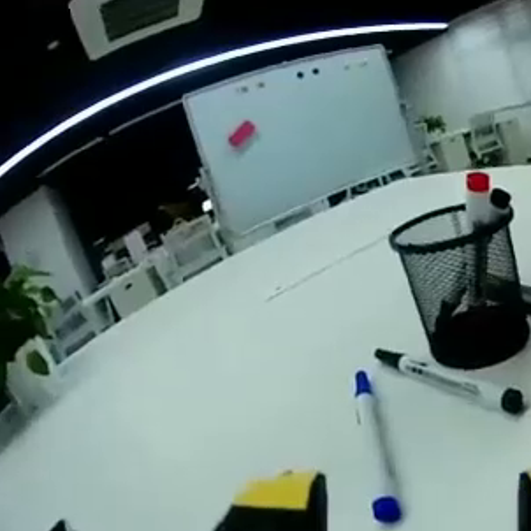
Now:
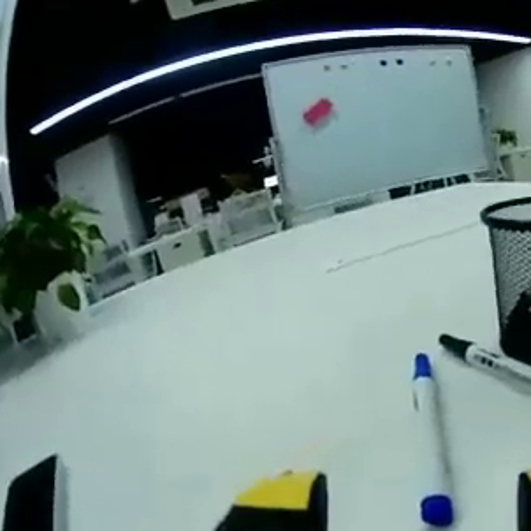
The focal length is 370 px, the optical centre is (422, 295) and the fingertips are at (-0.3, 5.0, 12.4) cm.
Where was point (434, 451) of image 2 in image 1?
[379, 458]
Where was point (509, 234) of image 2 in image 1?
[415, 255]
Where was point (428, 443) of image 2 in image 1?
[372, 453]
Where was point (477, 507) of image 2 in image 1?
[419, 504]
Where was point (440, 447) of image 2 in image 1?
[383, 454]
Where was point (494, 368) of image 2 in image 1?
[424, 375]
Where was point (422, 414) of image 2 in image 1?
[365, 427]
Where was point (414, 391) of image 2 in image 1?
[356, 407]
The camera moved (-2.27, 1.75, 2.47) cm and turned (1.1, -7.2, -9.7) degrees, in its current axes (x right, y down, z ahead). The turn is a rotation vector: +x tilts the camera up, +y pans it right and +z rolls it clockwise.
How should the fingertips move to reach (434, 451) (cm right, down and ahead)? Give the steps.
Same point in image 1: (379, 458)
Lens distortion: too large to triangulate
Depth by eye ~ 16.7 cm
Right of the camera ~ 0.6 cm
Down from the camera ~ 7.5 cm
Offset = (right, down, depth) - fingertips = (0.6, 7.5, 16.7) - (-0.3, 5.0, 12.4) = (0.9, 2.5, 4.3) cm
Between the fingers? no
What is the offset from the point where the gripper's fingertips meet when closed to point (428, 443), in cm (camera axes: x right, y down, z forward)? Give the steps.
Same point in image 1: (372, 453)
Lens distortion: too large to triangulate
Depth by eye ~ 17.2 cm
Right of the camera ~ 0.3 cm
Down from the camera ~ 7.3 cm
Offset = (right, down, depth) - fingertips = (0.3, 7.3, 17.2) - (-0.3, 5.0, 12.4) = (0.6, 2.3, 4.8) cm
Between the fingers? no
